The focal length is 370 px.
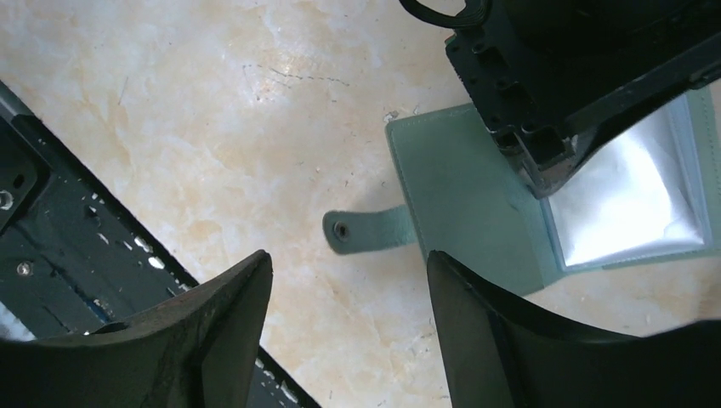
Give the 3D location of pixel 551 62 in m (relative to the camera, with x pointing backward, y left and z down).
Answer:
(-0.107, -0.056, -0.042)

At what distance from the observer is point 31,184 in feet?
0.814

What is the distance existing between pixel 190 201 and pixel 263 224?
2.07 inches

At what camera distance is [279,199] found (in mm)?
231

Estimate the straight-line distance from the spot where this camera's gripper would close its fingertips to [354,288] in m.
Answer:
0.084

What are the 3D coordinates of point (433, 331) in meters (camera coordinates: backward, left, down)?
(-0.221, -0.044, 0.076)

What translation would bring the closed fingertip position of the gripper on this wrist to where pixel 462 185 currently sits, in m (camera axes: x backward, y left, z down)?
(-0.040, -0.056, -0.031)

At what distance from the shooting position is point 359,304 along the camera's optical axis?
0.228m

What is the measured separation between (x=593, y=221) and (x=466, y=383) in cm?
14.5

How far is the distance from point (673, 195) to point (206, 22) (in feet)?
0.939

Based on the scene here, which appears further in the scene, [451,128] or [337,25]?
[337,25]

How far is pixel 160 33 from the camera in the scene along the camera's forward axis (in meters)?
0.234

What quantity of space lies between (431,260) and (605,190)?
0.122 meters

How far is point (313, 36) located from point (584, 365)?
0.216 meters

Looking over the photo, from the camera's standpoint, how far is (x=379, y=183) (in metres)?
0.219

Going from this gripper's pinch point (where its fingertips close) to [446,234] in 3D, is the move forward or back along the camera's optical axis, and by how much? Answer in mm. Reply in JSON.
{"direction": "forward", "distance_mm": 40}

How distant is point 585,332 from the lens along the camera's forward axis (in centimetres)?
6.7

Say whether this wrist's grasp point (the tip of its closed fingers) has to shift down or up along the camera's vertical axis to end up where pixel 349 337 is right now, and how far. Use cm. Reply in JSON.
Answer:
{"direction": "down", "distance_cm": 6.2}

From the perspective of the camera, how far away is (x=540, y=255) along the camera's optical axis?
0.199m

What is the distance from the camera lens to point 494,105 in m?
0.121

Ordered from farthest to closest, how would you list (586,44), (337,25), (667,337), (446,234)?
1. (337,25)
2. (446,234)
3. (586,44)
4. (667,337)

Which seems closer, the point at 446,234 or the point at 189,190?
the point at 446,234

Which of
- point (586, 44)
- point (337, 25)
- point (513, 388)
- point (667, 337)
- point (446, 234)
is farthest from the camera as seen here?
point (337, 25)

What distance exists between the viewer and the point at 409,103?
0.211 metres

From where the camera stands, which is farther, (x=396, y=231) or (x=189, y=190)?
(x=189, y=190)

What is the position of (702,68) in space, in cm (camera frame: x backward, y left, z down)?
(-9.2, -8.6, -3.5)

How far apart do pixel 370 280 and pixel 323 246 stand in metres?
0.035
